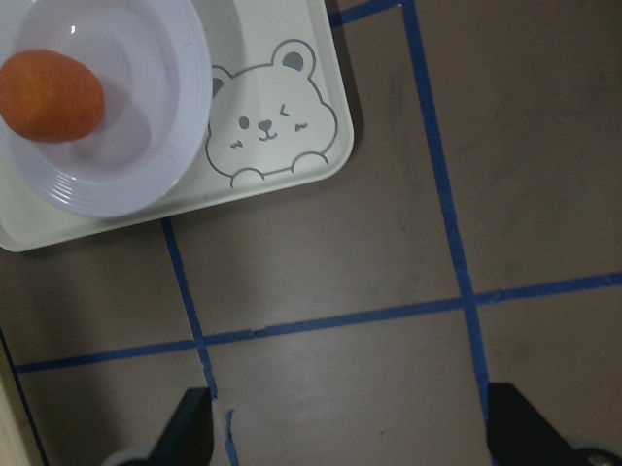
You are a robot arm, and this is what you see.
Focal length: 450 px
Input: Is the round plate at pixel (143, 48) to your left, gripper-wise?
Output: Yes
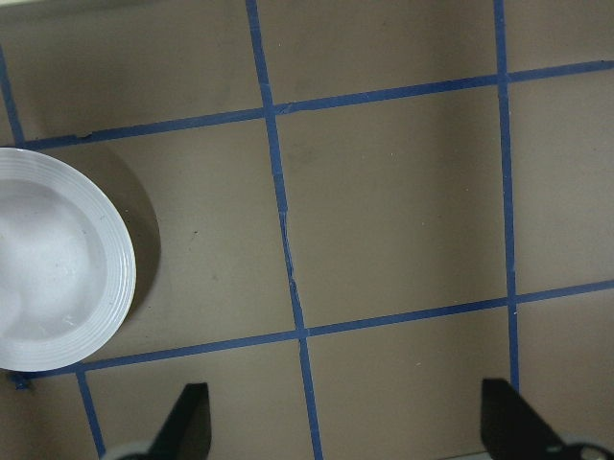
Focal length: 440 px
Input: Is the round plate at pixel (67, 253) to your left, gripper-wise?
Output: Yes
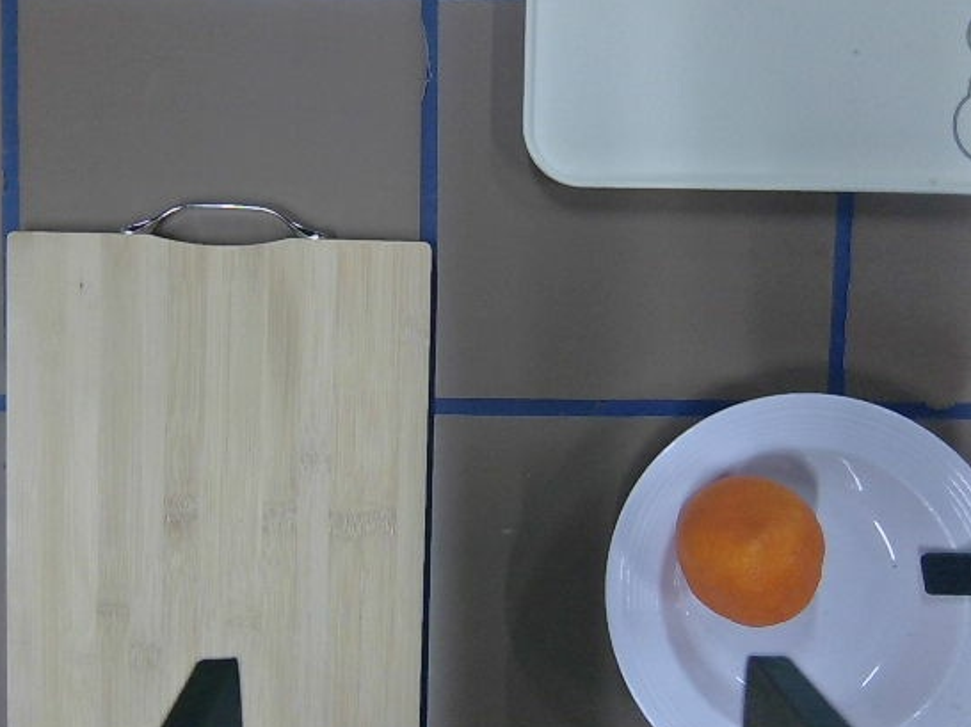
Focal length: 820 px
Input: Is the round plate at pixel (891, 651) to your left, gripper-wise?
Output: No
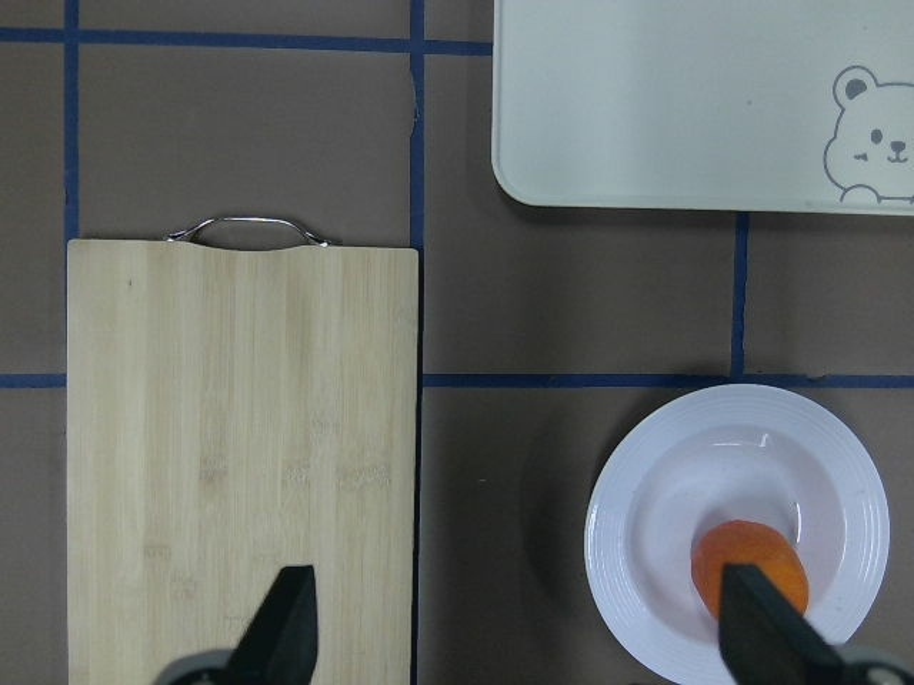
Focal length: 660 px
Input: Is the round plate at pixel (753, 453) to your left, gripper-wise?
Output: No
